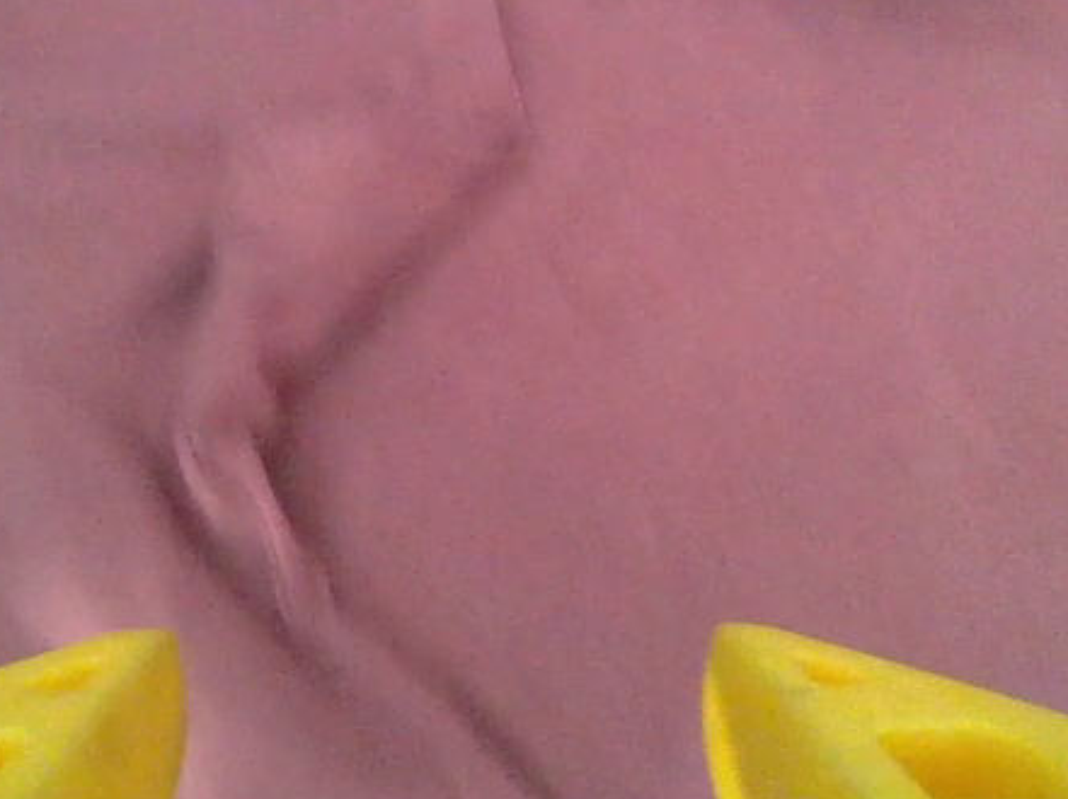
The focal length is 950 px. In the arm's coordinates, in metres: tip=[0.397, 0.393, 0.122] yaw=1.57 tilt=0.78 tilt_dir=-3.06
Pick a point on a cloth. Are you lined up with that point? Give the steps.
Cloth: at (427, 226)
Going straight down, the gripper lands at: (482, 649)
Offset right in the image ≈ -0.011 m
Offset up in the image ≈ 0.091 m
Image right, in the arm's axes = (cos(yaw), sin(yaw)) = (cos(1.57), sin(1.57)) = (0.001, 1.000)
Image up, in the arm's axes = (-sin(yaw), cos(yaw)) = (-1.000, 0.001)
Move = offset right · image right + offset up · image up = -0.011 · (0.001, 1.000) + 0.091 · (-1.000, 0.001) = (-0.091, -0.011) m
Goal = tip + move = (0.397, 0.393) + (-0.091, -0.011) = (0.306, 0.382) m
Distance to move = √((-0.091)² + (-0.011)²) = 0.092 m
Lined up (within 0.02 m)? 0.092 ≥ 0.02, so no
